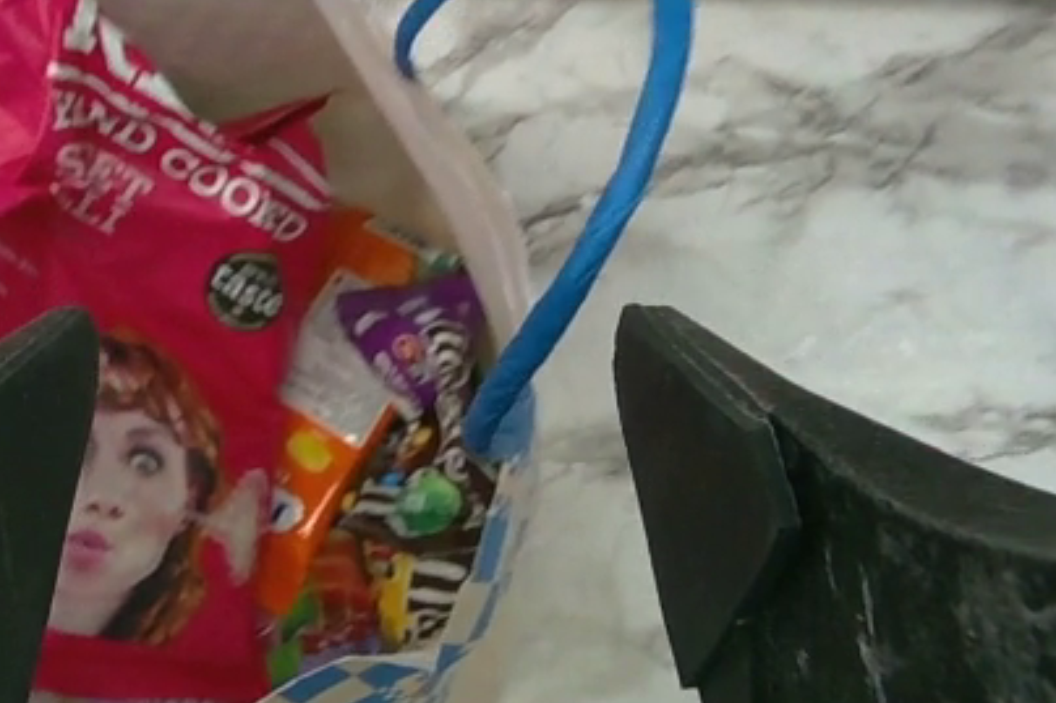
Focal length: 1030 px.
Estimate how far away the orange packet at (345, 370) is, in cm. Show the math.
True size: about 15.9 cm
Endpoints: (275, 617), (387, 228)
Size in the image = sqrt((387 - 275)^2 + (617 - 228)^2) = 405 px
Depth = focal length * true size / size in the image = 1030 * 15.9 / 405 = 40.4 cm
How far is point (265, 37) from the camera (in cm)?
37.2
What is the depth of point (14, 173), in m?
0.310
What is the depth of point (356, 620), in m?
0.385
